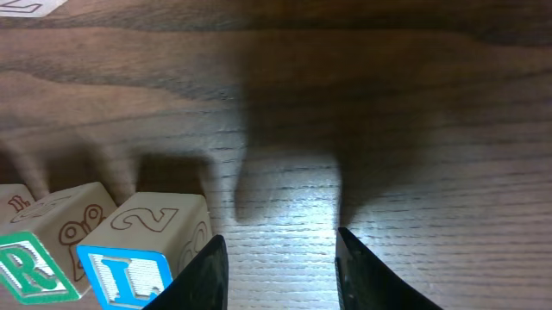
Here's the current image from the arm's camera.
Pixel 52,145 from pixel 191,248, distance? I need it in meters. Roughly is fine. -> Approx. 0.07 m.
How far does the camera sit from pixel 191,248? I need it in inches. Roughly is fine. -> Approx. 4 in.
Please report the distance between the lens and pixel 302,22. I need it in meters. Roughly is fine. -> Approx. 0.08 m.
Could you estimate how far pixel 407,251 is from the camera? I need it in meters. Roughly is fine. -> Approx. 0.10 m.
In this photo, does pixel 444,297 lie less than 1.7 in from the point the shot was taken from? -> No.
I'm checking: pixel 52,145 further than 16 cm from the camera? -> No.
